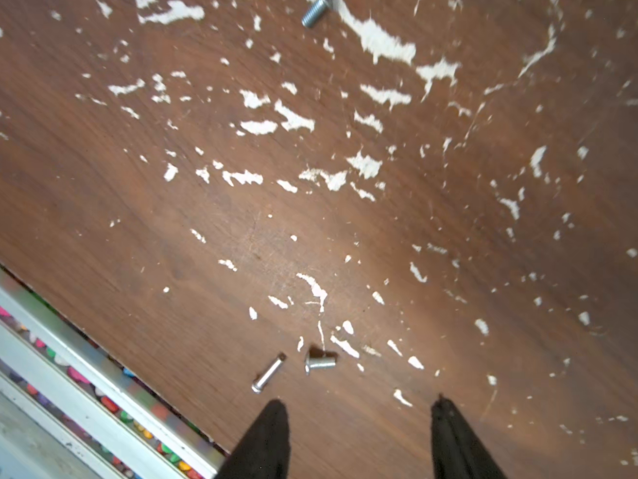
The camera sees the point at (x=244, y=12) at a depth of 16.3cm.
Between the point at (x=23, y=17) and the point at (x=441, y=75), the object deeper in the scene is the point at (x=23, y=17).
The point at (x=448, y=250) appears at a camera distance of 15.6cm.
Of the point at (x=161, y=371) and the point at (x=361, y=268), the one farther from the camera is the point at (x=161, y=371).
